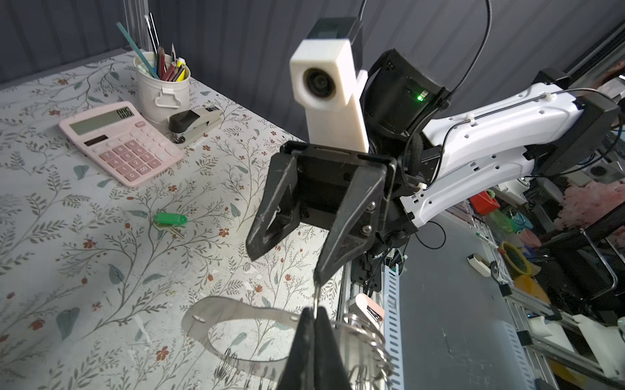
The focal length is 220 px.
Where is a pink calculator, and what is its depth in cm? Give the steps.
Pixel: (109, 132)
Opposite edges: (98, 164), (142, 117)
Apparent size = √((142 − 98)² + (164 − 117)²) = 64 px
Real size ≈ 12.1 cm
Distance from the camera = focal length × real size ÷ apparent size = 220 × 12.1 ÷ 64 = 41.6 cm
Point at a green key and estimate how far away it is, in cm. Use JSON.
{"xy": [168, 218], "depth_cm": 37.2}
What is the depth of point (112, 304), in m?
0.288
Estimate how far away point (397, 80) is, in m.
0.200
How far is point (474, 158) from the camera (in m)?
0.298
